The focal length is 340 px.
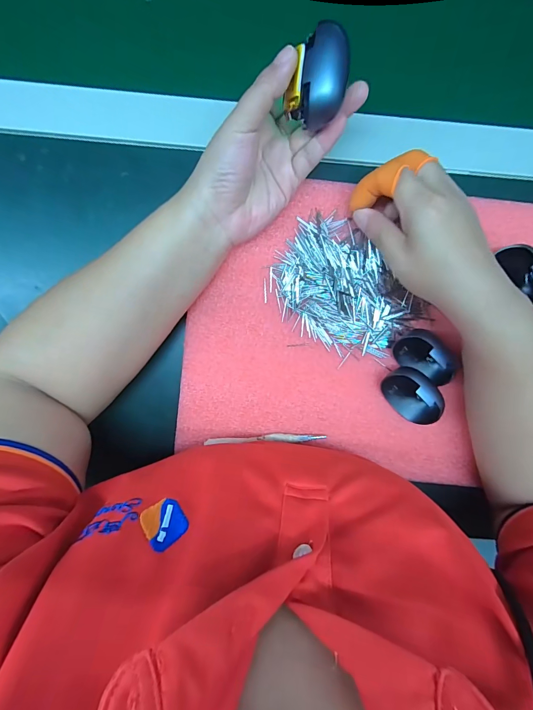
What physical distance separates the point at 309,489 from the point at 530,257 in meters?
0.260

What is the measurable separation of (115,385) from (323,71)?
27.2 centimetres

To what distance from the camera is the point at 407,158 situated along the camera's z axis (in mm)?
257

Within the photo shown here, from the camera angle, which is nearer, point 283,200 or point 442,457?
point 283,200

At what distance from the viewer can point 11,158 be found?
30.0 cm

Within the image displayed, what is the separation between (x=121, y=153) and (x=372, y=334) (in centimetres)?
27.1

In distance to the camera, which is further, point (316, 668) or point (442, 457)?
point (442, 457)

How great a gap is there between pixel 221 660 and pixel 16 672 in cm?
7.5

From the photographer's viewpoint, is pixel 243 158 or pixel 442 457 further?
pixel 442 457

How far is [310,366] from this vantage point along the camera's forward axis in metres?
0.314

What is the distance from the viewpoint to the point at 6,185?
1.007 ft

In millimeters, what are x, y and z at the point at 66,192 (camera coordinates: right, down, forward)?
(-179, -146, 307)

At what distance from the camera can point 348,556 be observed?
19.4 cm

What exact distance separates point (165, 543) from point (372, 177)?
285 mm

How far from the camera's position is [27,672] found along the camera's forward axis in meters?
0.124

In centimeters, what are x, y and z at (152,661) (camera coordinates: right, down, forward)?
(-4.2, 11.3, 12.6)

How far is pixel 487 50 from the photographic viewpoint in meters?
1.147

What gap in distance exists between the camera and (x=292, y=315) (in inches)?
12.13

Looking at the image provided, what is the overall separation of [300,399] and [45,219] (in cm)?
28.5

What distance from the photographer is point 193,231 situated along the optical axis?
25.7 cm

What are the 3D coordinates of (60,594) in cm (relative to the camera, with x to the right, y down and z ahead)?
(-8.8, 10.3, 14.6)

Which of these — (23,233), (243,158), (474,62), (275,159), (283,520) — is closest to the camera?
(283,520)

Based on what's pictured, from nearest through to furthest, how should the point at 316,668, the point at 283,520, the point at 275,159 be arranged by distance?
the point at 316,668
the point at 283,520
the point at 275,159
